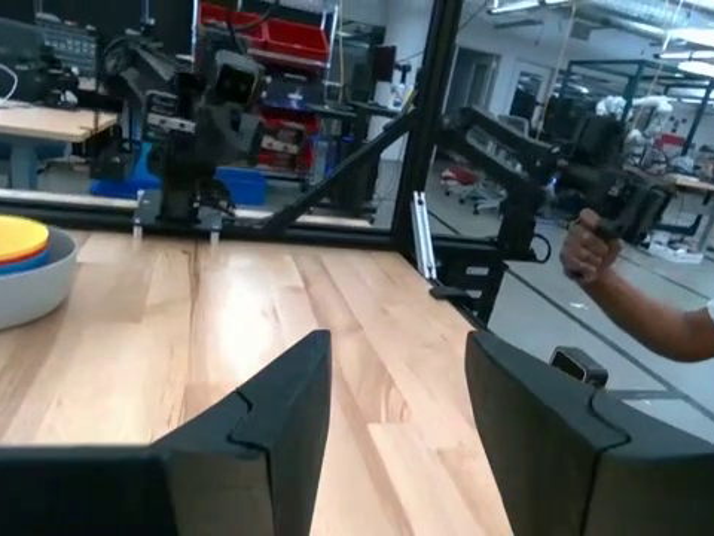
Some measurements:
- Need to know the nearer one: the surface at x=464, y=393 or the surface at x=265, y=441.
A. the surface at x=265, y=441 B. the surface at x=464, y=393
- A
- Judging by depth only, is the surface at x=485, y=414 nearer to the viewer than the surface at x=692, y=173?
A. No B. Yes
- B
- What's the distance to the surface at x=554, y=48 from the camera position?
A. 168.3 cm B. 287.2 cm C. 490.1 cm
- C
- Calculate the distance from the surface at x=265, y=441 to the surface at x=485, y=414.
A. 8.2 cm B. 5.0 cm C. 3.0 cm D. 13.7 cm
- B
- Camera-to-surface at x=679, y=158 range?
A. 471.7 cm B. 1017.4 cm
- A
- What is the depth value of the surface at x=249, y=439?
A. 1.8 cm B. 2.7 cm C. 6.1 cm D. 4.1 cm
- C
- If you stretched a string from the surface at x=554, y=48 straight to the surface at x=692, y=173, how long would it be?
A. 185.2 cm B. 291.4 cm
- A
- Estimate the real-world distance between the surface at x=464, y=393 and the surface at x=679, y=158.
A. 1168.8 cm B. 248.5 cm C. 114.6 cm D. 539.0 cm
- D
